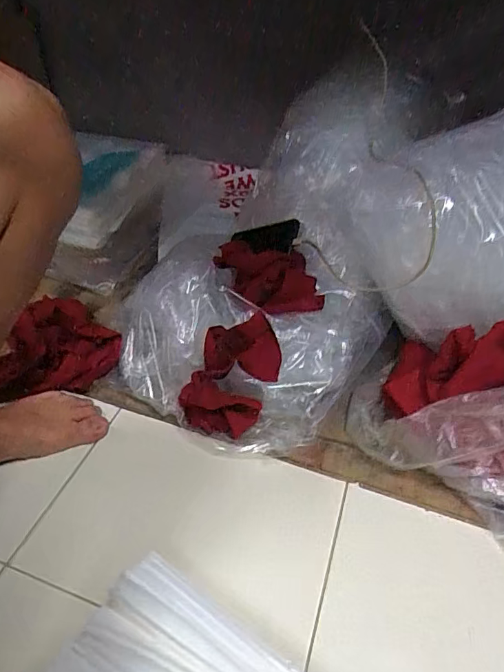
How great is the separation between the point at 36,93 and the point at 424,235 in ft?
1.35

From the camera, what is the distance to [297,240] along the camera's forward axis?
662 mm

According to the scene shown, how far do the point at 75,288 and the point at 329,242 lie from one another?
425mm

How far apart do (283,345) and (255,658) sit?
0.33m

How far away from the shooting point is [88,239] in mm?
839

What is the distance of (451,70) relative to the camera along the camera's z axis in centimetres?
69.2

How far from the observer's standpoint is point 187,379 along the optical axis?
0.59 meters

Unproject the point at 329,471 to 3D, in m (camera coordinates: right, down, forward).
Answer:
(0.092, 0.161, 0.549)

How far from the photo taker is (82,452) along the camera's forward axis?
549mm

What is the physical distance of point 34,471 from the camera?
533 millimetres

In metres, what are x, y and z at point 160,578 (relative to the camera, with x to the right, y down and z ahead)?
(-0.079, 0.209, 0.399)

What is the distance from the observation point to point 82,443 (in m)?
0.55

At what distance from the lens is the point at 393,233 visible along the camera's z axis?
1.792 feet

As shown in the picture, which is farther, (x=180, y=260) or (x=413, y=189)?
(x=180, y=260)

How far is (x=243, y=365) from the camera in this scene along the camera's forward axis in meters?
0.57

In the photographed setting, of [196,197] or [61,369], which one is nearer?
[61,369]

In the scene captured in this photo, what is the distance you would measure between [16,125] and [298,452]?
0.43 metres

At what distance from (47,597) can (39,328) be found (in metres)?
0.33

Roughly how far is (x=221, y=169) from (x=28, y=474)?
77.1 centimetres

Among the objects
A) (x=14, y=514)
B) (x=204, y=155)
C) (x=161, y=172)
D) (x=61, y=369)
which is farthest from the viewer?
(x=161, y=172)

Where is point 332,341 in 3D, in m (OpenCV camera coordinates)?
(0.101, 0.007, 0.581)

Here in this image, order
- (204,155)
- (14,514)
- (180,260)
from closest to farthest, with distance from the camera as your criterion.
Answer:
(14,514) < (180,260) < (204,155)

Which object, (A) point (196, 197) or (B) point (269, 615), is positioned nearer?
(B) point (269, 615)
